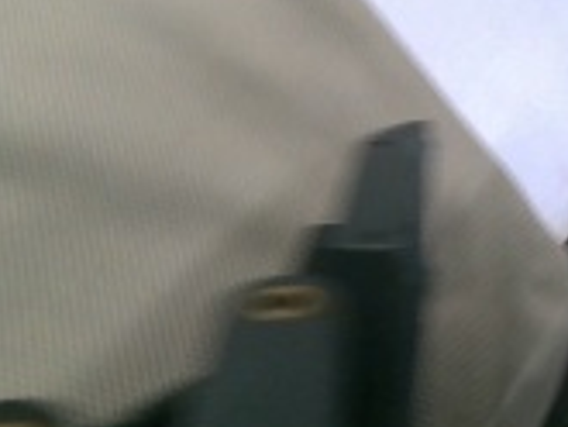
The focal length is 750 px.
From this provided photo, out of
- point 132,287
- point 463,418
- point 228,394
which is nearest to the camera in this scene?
point 228,394

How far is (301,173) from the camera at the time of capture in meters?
0.136

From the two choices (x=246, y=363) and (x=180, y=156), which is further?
(x=180, y=156)

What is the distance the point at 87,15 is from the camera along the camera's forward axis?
0.152m

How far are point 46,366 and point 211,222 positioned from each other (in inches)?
1.31

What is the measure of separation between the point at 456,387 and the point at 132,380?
4.4 cm

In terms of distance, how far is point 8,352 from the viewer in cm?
12.4

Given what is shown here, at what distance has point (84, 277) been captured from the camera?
128 mm

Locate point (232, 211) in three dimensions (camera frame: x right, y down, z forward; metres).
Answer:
(-0.008, 0.000, 0.133)

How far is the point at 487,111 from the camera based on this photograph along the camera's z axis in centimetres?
14.5

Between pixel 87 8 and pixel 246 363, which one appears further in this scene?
pixel 87 8

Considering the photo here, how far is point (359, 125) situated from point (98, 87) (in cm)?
4.7

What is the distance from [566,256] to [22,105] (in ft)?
0.320

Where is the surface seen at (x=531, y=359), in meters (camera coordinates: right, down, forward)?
(0.037, 0.022, 0.108)

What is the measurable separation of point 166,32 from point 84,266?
0.049 meters

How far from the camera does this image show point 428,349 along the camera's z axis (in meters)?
0.110

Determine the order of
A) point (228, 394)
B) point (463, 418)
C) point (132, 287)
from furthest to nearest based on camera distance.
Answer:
point (132, 287) → point (463, 418) → point (228, 394)

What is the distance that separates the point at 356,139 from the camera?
0.141 m

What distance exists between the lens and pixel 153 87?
14.5 cm

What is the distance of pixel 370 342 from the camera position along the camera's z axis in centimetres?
7.8

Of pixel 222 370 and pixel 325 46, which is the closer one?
pixel 222 370

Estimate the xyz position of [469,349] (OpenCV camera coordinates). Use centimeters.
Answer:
(2.8, 2.0, 10.9)

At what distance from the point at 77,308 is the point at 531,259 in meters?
0.072
